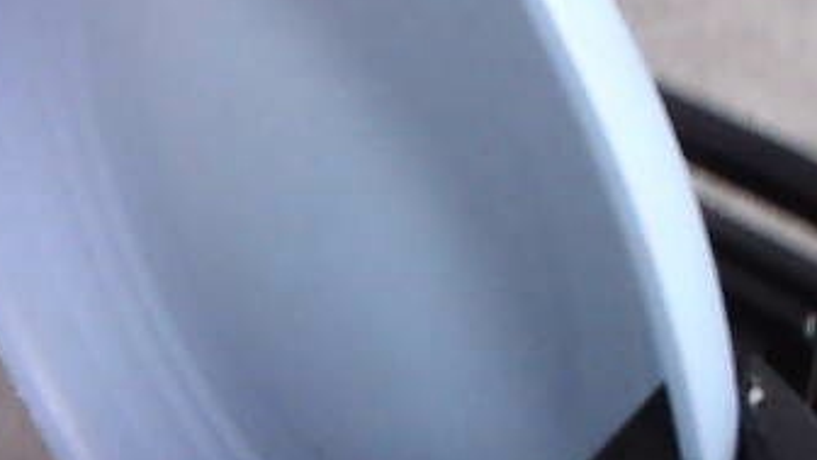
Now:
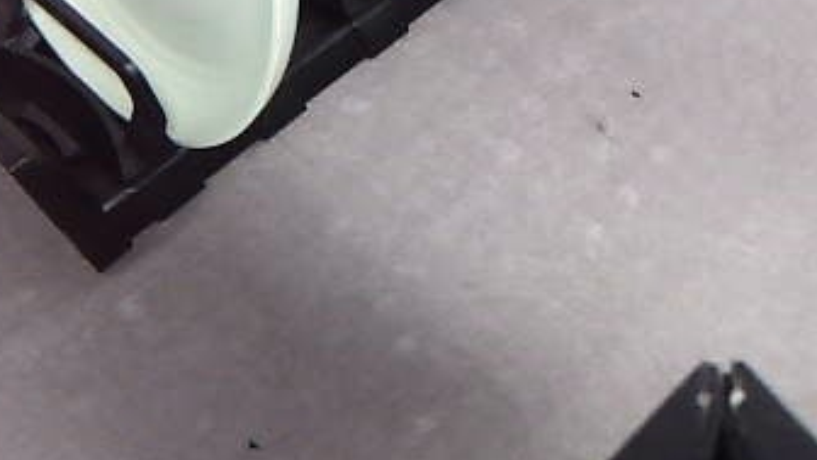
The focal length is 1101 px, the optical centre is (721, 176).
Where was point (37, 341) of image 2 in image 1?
out of view
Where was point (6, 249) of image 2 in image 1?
out of view
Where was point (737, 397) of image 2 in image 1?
on the gripper
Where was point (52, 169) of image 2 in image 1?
out of view
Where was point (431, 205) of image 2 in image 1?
out of view
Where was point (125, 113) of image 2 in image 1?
out of view
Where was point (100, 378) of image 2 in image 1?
out of view
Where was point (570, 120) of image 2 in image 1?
out of view
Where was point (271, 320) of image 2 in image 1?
out of view
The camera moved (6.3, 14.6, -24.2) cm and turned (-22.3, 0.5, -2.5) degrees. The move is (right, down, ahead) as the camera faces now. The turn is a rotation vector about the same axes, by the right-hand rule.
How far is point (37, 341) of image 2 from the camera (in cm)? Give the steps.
Same point in image 1: out of view, so can't triangulate
Estimated depth ≈ 43.1 cm
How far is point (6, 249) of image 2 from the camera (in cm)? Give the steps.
Same point in image 1: out of view, so can't triangulate
Estimated depth ≈ 44.9 cm
